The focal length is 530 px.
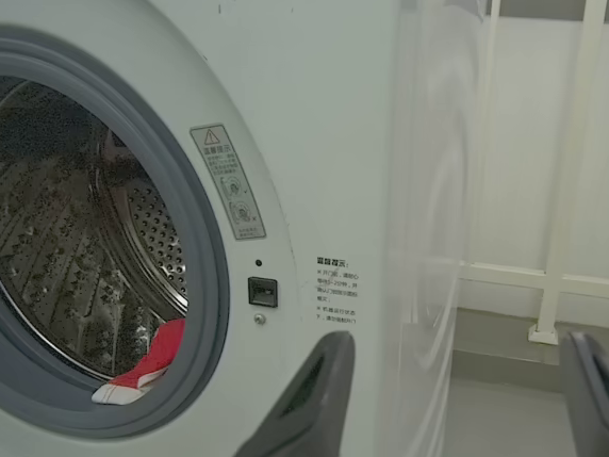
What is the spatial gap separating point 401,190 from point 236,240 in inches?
4.95

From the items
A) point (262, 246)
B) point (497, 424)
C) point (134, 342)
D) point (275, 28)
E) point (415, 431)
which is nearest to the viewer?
point (275, 28)

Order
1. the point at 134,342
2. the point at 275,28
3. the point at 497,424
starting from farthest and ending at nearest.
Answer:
the point at 497,424 > the point at 134,342 > the point at 275,28

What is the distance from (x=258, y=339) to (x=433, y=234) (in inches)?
6.85

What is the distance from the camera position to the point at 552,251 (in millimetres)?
1057

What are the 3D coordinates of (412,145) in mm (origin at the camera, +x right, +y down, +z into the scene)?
(72, -57, 355)

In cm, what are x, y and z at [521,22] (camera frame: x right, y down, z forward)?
(44.2, -43.3, 104.1)

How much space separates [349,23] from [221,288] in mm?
210

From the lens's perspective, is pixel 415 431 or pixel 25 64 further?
pixel 415 431

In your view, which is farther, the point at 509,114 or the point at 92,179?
the point at 509,114

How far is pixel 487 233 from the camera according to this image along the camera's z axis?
1184mm

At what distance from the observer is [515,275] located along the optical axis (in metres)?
1.098

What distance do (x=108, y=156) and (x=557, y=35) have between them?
85.8 cm

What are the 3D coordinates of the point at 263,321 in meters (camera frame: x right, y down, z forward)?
(-0.030, 0.068, 0.401)

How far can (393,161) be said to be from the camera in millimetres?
321

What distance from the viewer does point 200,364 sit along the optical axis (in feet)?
1.423

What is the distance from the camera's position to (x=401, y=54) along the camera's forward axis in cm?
30.8

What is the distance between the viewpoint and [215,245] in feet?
1.330

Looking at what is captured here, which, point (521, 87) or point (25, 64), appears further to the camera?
point (521, 87)

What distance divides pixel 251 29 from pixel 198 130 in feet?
0.269

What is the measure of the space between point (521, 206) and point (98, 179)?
830 millimetres

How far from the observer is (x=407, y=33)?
310 millimetres

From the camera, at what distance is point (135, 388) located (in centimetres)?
52.6
